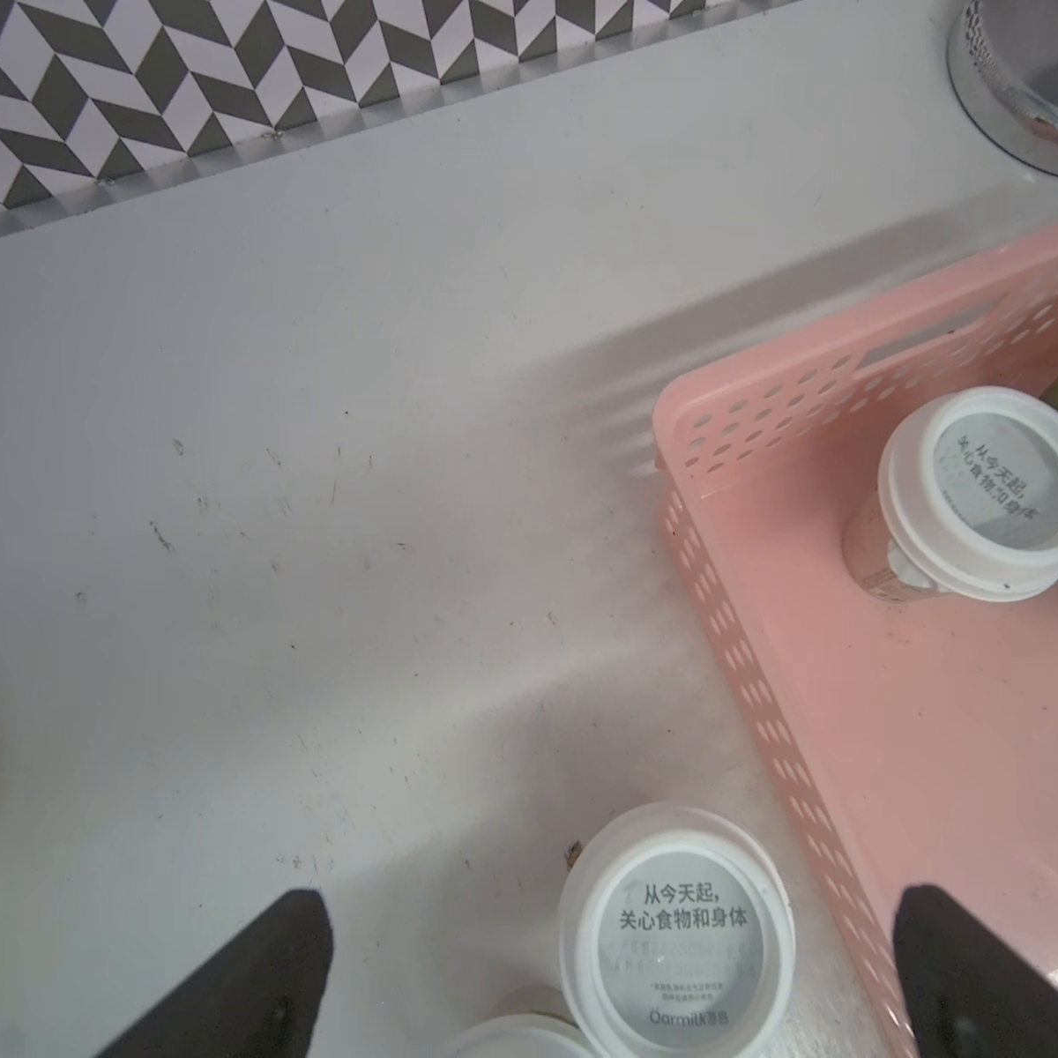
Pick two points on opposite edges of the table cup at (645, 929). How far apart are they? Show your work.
True size ~ 6.9 cm
Edges: (560, 929), (793, 929)
Size in pixels = 793 - 560 = 233 px
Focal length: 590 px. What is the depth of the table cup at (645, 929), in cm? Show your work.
Distance = focal length * true size / size in pixels = 590 * 6.9 / 233 = 17.5 cm
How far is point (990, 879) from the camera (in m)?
0.246
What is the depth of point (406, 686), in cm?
26.0
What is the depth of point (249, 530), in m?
0.277
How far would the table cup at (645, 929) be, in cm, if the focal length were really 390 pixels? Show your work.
Distance = focal length * true size / size in pixels = 390 * 6.9 / 233 = 11.5 cm
